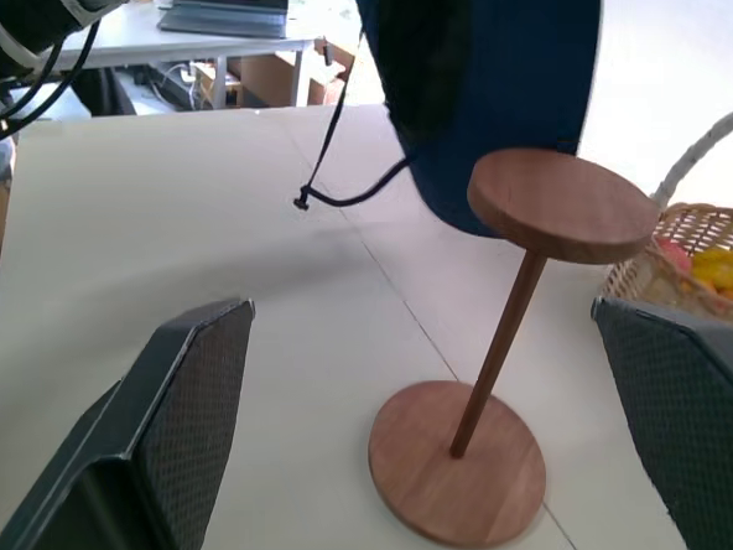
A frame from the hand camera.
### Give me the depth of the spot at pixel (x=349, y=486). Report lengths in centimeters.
About 35.3 centimeters from the camera.

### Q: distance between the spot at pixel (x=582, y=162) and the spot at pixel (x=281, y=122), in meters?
roughly 0.591 meters

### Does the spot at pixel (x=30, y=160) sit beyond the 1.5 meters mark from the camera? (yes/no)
No.

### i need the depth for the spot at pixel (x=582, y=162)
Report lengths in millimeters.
Close to 274 millimeters.

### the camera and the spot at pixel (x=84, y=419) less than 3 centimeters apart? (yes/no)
No.

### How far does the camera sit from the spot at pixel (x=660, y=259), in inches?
18.6 inches from the camera.

